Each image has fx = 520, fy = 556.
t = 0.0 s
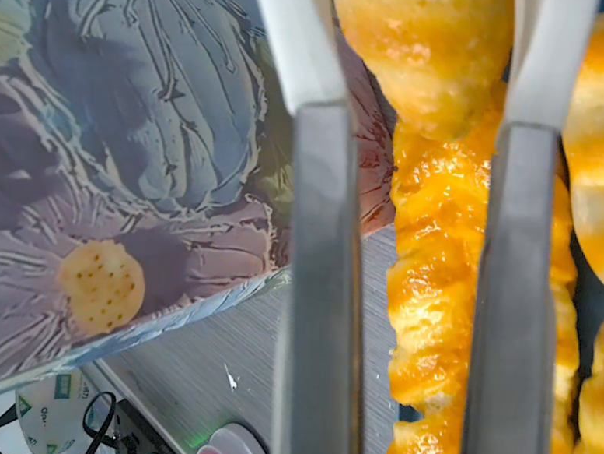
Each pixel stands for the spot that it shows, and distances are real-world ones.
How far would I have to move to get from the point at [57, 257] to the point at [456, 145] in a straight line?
12.9 cm
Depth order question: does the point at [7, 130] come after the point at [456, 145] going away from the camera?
no
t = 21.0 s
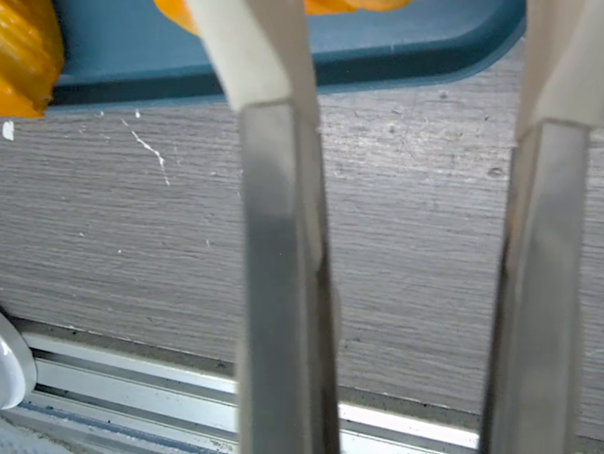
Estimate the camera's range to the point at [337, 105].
19.0 cm
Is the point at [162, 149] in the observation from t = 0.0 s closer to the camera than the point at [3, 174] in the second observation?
yes
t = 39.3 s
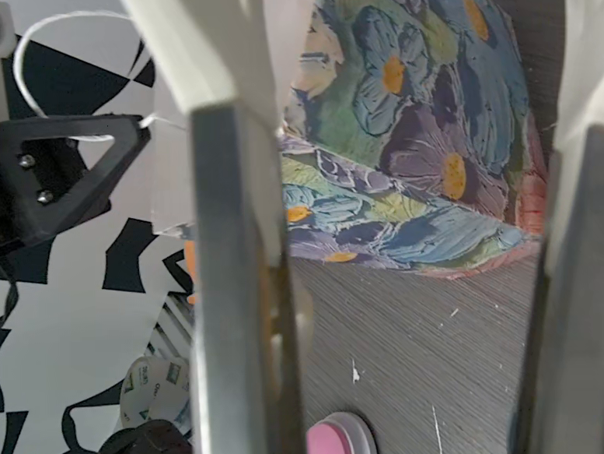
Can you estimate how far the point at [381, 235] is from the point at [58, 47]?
51.1 cm
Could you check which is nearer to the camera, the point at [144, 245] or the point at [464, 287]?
the point at [464, 287]
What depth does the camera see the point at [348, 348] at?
54.2 cm
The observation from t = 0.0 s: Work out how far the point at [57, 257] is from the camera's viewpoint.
16.3 cm
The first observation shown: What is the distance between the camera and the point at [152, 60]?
18.5 cm
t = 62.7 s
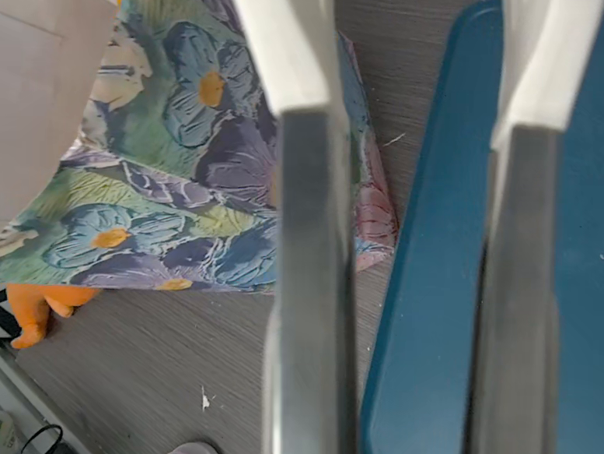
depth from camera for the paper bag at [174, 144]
26.8 cm
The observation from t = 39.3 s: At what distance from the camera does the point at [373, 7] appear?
24.7 cm
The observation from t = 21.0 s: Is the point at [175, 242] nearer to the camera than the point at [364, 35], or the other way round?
the point at [364, 35]
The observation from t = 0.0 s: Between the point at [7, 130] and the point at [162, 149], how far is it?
4.2 cm
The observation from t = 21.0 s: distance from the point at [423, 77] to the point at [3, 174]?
22.7 cm
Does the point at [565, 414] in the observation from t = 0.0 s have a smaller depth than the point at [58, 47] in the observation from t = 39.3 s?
yes
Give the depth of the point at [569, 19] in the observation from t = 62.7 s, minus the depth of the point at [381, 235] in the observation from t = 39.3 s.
-26.3 cm
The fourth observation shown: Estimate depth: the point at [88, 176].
26.1 cm
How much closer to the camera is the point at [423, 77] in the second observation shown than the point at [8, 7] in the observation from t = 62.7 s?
21.4 cm
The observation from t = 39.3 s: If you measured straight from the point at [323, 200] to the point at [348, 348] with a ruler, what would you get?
28.6 cm
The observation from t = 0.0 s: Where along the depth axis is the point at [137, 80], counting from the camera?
18.1 cm
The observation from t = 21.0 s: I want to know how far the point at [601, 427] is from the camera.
20.9 cm
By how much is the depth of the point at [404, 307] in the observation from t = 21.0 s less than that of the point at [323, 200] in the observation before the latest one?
6.5 cm
